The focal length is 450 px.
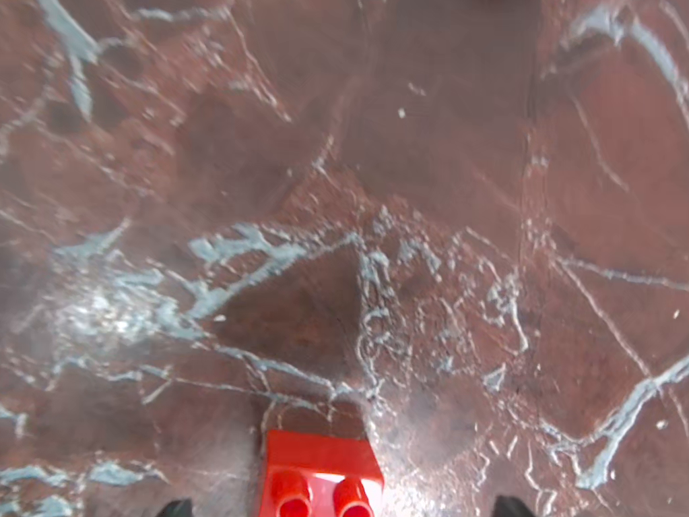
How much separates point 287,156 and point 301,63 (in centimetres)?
2.3

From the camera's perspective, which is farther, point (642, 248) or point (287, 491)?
point (642, 248)

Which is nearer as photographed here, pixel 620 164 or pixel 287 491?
pixel 287 491

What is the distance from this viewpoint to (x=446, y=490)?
144mm

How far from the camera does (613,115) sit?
138 mm

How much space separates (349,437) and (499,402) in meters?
0.049

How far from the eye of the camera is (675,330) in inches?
5.98

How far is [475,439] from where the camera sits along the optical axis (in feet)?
0.472

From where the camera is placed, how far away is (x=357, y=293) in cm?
13.1

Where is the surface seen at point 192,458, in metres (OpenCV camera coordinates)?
(-0.043, 0.054, 0.129)

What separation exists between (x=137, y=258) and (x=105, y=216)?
0.042 ft

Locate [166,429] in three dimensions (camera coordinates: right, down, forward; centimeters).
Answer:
(-5.0, 4.5, 12.6)

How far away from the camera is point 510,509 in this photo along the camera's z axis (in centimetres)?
8.7

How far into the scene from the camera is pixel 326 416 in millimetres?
134

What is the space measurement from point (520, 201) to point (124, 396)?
0.125 meters

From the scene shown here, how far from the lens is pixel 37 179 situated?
11.3cm

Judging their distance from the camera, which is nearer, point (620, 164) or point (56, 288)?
point (56, 288)
